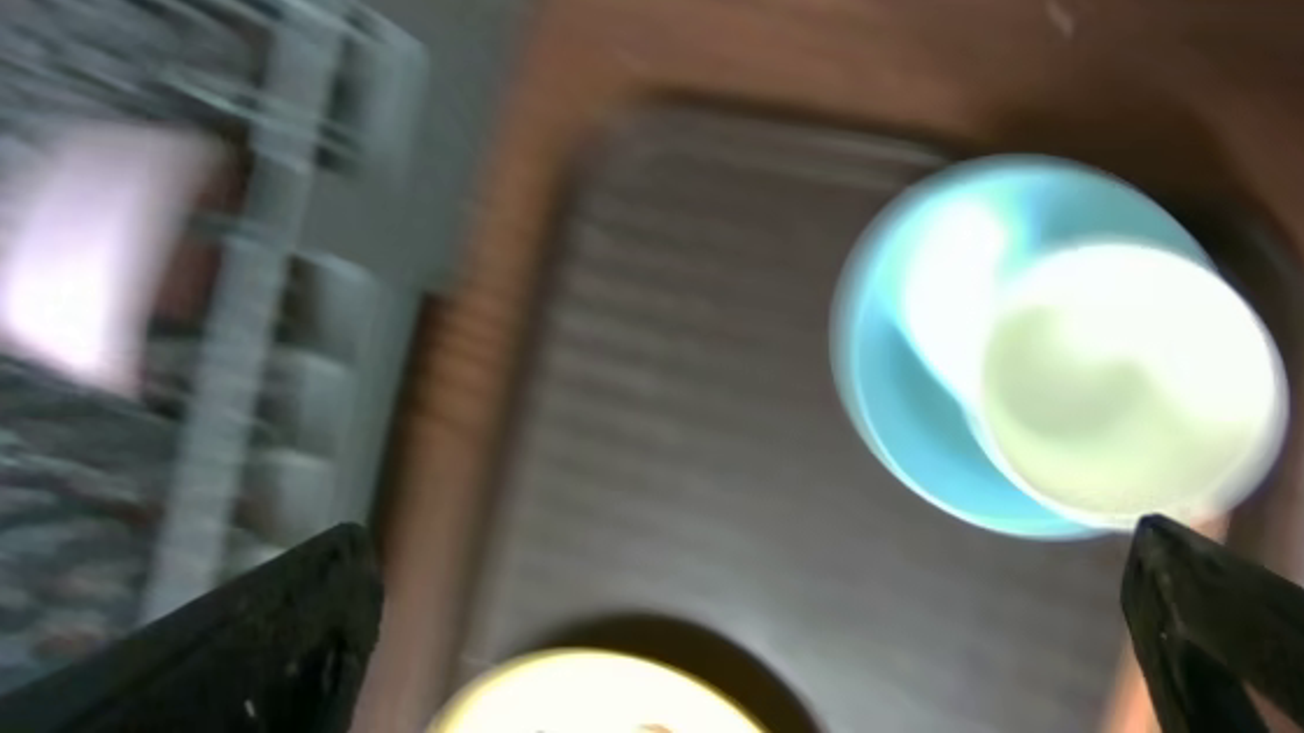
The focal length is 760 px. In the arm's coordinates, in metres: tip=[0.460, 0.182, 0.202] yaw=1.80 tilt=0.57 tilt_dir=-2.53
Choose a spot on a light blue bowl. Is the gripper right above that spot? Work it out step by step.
Light blue bowl: pixel (1060, 205)
Going straight down, the gripper lands at: (864, 447)
Gap right in the picture ≈ 0.069 m
Gap up in the picture ≈ 0.086 m
Picture right, in the arm's axes = (cos(yaw), sin(yaw)) = (cos(1.80), sin(1.80)) = (-0.227, 0.974)
Picture up, in the arm's axes = (-sin(yaw), cos(yaw)) = (-0.974, -0.227)
Move = gap right × picture right + gap up × picture up = 0.069 × (-0.227, 0.974) + 0.086 × (-0.974, -0.227) = (-0.099, 0.048) m
New position = tip + move = (0.460, 0.182) + (-0.099, 0.048) = (0.361, 0.230) m
Length of the move = √((-0.099)² + 0.048²) = 0.110 m
Lined up (within 0.02 m)? 0.110 ≥ 0.02, so no
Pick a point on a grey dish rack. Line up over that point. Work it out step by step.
Grey dish rack: pixel (247, 50)
Going straight down, the gripper lands at: (864, 447)
Gap right in the picture ≈ -0.310 m
Gap up in the picture ≈ 0.194 m
Picture right, in the arm's axes = (cos(yaw), sin(yaw)) = (cos(1.80), sin(1.80)) = (-0.227, 0.974)
Picture up, in the arm's axes = (-sin(yaw), cos(yaw)) = (-0.974, -0.227)
Move = gap right × picture right + gap up × picture up = -0.310 × (-0.227, 0.974) + 0.194 × (-0.974, -0.227) = (-0.119, -0.346) m
New position = tip + move = (0.460, 0.182) + (-0.119, -0.346) = (0.341, -0.164) m
Length of the move = √((-0.119)² + (-0.346)²) = 0.366 m
Lined up already (within 0.02 m)? 0.366 ≥ 0.02, so no
